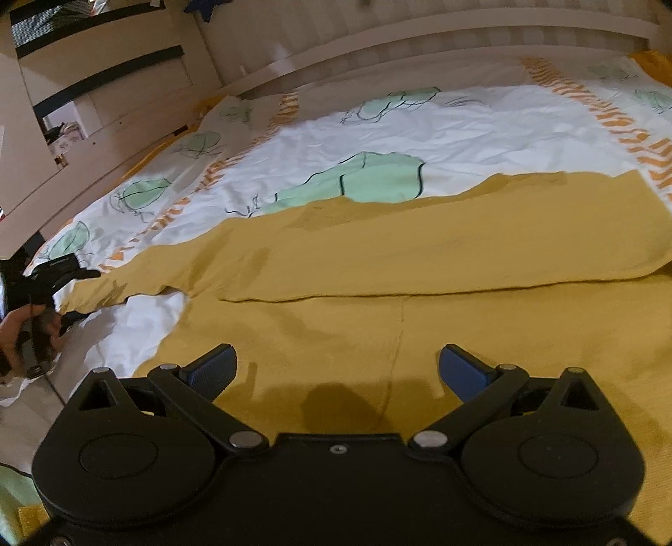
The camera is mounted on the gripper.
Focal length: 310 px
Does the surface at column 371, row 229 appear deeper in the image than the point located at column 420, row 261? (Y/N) Y
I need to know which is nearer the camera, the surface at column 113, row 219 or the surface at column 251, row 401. the surface at column 251, row 401
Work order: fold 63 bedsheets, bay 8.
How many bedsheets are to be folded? 63 bedsheets
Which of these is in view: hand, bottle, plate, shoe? hand
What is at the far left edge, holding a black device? a person's hand
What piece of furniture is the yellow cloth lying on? bed
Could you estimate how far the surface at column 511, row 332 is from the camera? 13.4 centimeters
